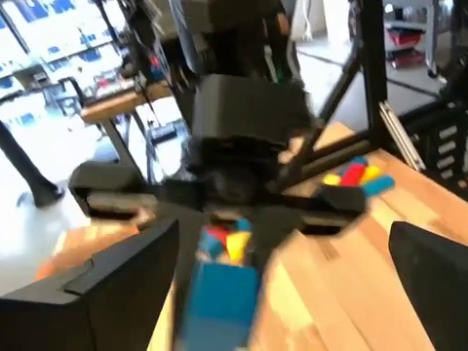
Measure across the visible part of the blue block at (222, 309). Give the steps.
True span ≈ 3.1 cm
Opposite edges: (187, 304), (253, 314)
Apparent span = √((253 − 187)² + (314 − 304)²) = 67 px
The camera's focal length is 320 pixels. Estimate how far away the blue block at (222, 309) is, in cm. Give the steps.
Distance from the camera = focal length × true span / apparent span = 320 × 3.1 / 67 = 14.8 cm
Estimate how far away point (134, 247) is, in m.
0.08
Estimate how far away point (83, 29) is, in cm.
323.6
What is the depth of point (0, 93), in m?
3.18
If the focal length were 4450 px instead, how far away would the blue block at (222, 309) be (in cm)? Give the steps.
Distance from the camera = focal length × true span / apparent span = 4450 × 3.1 / 67 = 205.9 cm
